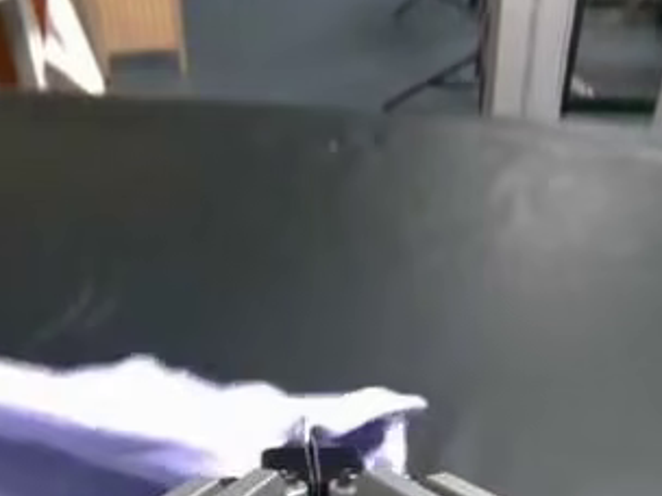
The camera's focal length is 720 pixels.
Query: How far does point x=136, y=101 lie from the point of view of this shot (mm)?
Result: 605 mm
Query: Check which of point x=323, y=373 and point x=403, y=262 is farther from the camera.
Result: point x=403, y=262
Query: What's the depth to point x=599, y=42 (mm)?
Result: 2990 mm
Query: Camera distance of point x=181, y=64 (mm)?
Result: 2826 mm
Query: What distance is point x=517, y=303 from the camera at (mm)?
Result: 385 mm
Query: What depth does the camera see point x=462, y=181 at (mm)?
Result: 485 mm
